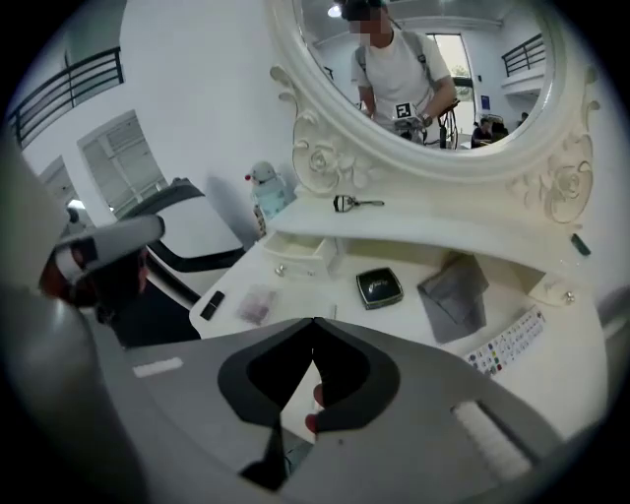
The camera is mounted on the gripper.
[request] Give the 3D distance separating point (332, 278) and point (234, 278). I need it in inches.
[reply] 10.4 inches
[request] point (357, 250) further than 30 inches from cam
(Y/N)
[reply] N
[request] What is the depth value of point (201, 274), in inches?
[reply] 17.9 inches
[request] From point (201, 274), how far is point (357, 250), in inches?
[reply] 20.8 inches
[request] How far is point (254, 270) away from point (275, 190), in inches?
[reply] 8.6 inches
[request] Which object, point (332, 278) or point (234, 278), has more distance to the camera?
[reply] point (234, 278)
